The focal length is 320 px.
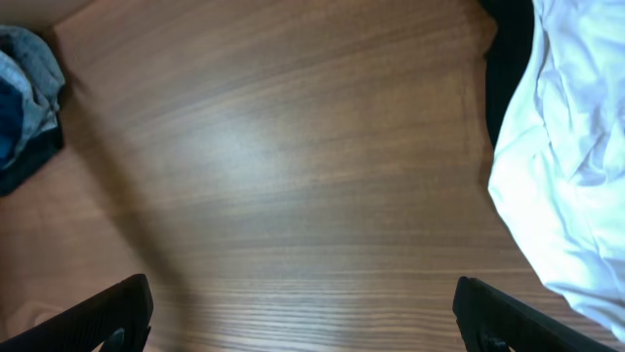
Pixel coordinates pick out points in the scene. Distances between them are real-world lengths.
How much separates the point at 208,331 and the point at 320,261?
24.8cm

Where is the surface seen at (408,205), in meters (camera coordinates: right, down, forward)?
(0.117, 0.036, 0.374)

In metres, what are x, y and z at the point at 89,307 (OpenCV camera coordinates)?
(-0.049, 0.029, 0.070)

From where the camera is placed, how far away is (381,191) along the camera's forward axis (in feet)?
1.265

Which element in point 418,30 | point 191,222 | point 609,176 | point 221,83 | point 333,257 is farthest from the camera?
point 191,222

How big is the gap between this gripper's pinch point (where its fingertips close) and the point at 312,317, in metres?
0.379

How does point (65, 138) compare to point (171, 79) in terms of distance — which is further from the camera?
point (65, 138)

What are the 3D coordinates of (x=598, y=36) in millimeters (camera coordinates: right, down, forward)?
(251, -120, 273)

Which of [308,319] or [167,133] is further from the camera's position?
[167,133]

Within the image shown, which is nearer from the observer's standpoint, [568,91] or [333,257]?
[568,91]

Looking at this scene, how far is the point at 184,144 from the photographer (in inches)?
19.72

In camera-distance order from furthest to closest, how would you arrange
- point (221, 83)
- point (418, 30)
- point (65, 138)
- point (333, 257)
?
point (65, 138), point (221, 83), point (333, 257), point (418, 30)

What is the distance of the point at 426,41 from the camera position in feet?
1.151

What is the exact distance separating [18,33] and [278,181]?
22.68 inches

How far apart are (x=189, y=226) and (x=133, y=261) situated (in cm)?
16.1

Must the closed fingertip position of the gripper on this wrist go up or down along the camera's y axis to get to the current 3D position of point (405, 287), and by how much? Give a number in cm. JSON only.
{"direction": "down", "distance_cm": 10.2}

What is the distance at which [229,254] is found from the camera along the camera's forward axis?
0.486 meters

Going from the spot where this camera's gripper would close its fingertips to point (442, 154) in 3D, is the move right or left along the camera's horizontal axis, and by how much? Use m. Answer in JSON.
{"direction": "right", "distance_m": 0.150}

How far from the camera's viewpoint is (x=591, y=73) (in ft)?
0.918

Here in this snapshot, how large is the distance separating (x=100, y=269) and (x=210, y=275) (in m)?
0.276

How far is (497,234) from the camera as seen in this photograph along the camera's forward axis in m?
0.340

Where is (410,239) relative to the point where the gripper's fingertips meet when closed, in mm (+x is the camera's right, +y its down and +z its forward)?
(121, 41, 282)

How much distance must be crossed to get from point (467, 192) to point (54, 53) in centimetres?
76.5

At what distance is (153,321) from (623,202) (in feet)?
2.220

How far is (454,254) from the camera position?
0.359 metres

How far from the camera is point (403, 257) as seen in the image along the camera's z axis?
15.03 inches

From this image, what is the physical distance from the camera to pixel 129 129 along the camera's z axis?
1.794ft
